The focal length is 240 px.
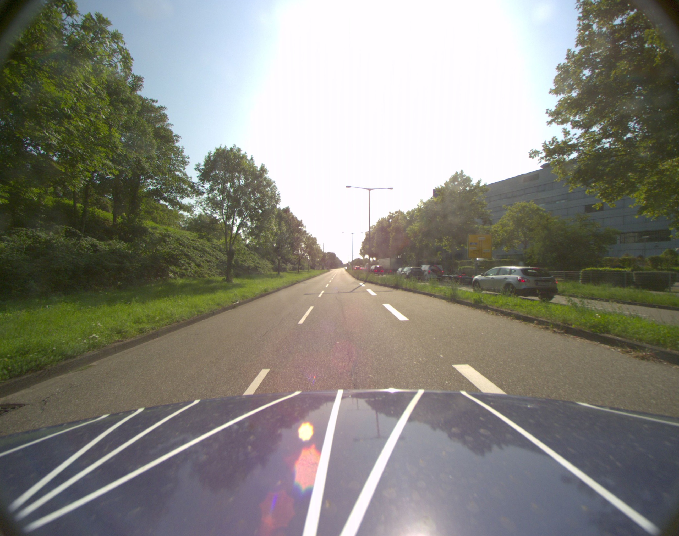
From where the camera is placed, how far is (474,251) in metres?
25.8

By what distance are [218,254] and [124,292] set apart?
16694 millimetres

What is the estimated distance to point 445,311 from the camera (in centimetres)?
849

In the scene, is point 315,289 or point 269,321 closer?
point 269,321

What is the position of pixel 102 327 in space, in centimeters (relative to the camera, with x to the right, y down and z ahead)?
(-553, 132, 553)

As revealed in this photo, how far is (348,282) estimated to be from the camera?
935 inches

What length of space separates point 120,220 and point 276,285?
16074 millimetres

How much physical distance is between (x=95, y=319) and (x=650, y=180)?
2380 centimetres

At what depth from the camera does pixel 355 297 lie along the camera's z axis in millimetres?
12735

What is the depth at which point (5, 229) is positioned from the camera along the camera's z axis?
35.0 feet

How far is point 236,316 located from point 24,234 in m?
10.7

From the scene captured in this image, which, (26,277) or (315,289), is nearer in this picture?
(26,277)

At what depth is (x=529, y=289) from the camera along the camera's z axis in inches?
380

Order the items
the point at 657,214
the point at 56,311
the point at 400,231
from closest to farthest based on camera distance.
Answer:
the point at 56,311, the point at 657,214, the point at 400,231

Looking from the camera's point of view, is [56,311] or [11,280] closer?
[56,311]

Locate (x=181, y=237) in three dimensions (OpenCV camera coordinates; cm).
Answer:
(-1607, -332, 2403)

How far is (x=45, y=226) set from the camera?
38.6 ft

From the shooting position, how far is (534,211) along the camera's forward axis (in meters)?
45.2

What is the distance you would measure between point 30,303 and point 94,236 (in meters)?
11.0

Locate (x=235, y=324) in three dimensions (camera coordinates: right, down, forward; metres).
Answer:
(-3.16, 1.63, 7.16)

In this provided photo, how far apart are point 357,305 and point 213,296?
6.92m

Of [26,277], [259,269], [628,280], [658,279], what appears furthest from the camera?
[259,269]

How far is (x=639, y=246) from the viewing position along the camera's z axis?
47.5 meters
